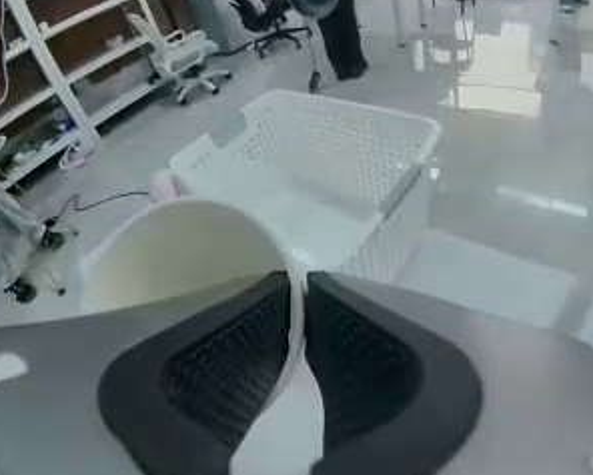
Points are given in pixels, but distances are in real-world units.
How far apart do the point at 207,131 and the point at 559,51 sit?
253.9cm

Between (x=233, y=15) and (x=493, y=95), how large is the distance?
9.354 feet

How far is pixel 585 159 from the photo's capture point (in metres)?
0.939

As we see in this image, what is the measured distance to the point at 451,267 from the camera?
0.466 metres

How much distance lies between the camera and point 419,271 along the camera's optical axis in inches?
18.97

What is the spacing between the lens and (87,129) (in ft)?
7.322

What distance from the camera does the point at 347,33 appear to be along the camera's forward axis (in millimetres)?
1541

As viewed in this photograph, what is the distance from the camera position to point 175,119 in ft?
7.301

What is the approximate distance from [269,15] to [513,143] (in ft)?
8.210

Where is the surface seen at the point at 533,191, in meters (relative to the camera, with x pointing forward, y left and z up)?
(0.975, -0.895, 0.111)

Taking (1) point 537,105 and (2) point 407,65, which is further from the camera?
(2) point 407,65

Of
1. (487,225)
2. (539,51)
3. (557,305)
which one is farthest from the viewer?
(539,51)

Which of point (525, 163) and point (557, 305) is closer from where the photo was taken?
point (557, 305)

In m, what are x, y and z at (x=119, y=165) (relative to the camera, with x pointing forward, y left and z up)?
(1.975, 1.281, 0.444)

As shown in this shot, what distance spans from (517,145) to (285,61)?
2.117 metres

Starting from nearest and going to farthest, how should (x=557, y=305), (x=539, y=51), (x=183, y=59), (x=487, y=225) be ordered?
1. (x=557, y=305)
2. (x=487, y=225)
3. (x=539, y=51)
4. (x=183, y=59)

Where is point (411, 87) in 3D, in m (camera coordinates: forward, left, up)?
(1.599, -0.715, 0.874)

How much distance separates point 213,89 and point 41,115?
1.803 metres

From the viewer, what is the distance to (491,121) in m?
1.241

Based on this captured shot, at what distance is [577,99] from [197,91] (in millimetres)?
2904

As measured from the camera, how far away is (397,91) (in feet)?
5.323

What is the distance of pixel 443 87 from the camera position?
1509 mm
